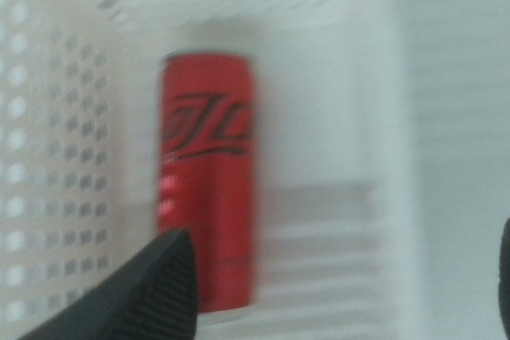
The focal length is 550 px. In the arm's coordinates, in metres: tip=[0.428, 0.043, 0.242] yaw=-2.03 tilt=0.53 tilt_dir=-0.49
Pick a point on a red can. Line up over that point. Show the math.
Red can: at (204, 188)
Going straight down, the gripper lands at: (335, 232)
Error right in the image ≈ -0.063 m
Error up in the image ≈ 0.026 m
Image right, in the arm's axes = (cos(yaw), sin(yaw)) = (cos(-2.03), sin(-2.03)) = (-0.443, -0.896)
Image up, in the arm's axes = (-sin(yaw), cos(yaw)) = (0.896, -0.443)
Move = error right × image right + error up × image up = -0.063 × (-0.443, -0.896) + 0.026 × (0.896, -0.443) = (0.051, 0.045) m
Target = tip + move = (0.428, 0.043) + (0.051, 0.045) = (0.479, 0.088) m
Length of the move = √(0.051² + 0.045²) = 0.068 m
Lined up before moving (within 0.02 m)? 0.068 ≥ 0.02, so no
